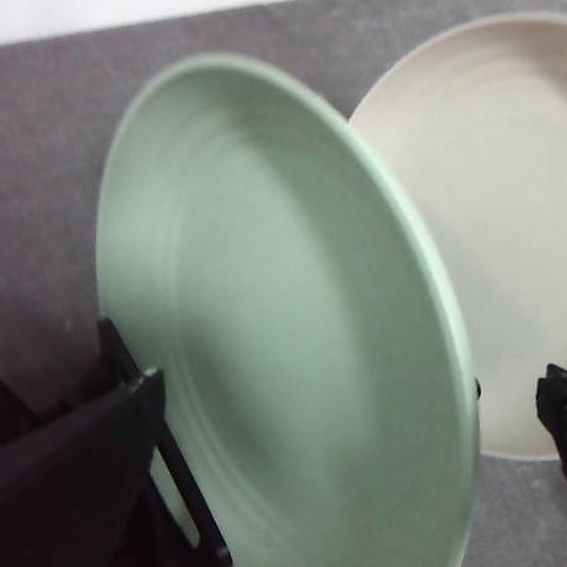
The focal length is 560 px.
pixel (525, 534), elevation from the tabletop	0 cm.
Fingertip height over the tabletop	17 cm.
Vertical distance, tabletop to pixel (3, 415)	6 cm.
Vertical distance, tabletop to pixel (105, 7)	2 cm.
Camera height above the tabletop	29 cm.
